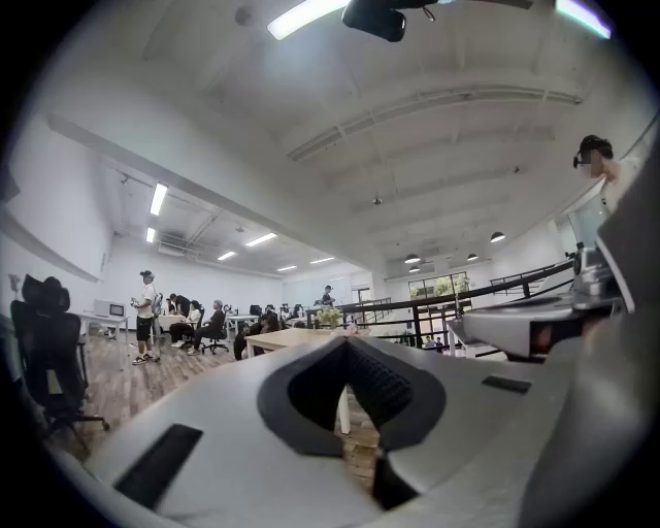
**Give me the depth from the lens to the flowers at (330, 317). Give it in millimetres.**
About 1172 millimetres.

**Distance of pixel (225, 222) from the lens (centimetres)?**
That's 379.2 centimetres.

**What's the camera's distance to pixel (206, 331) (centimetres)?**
The depth is 274.6 centimetres.

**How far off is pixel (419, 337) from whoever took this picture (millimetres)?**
It's roughly 1504 millimetres from the lens.

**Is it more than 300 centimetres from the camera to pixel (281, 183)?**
No

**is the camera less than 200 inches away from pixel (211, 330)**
Yes

